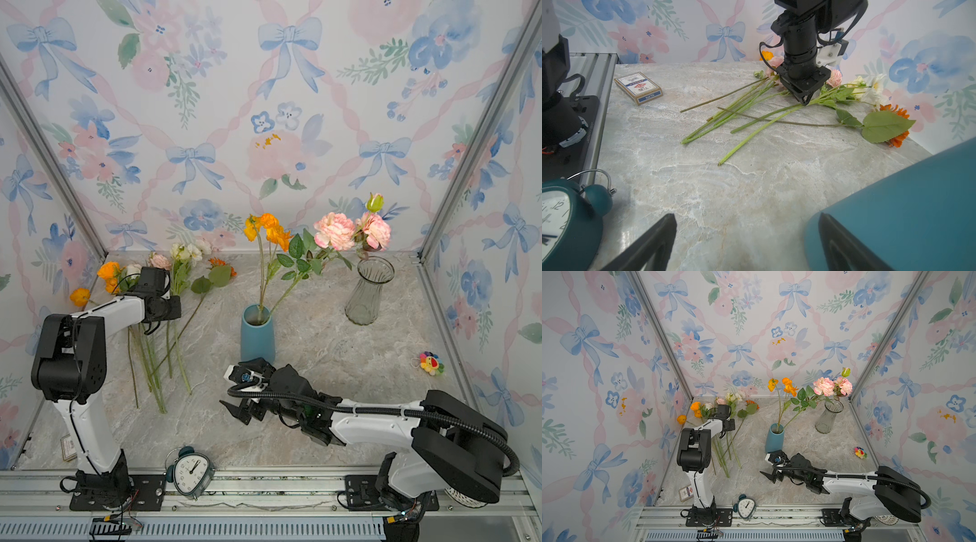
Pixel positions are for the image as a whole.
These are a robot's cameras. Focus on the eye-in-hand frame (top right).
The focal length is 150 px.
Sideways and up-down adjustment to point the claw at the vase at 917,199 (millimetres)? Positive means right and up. [109, 10]
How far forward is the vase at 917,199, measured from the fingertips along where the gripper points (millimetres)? 6
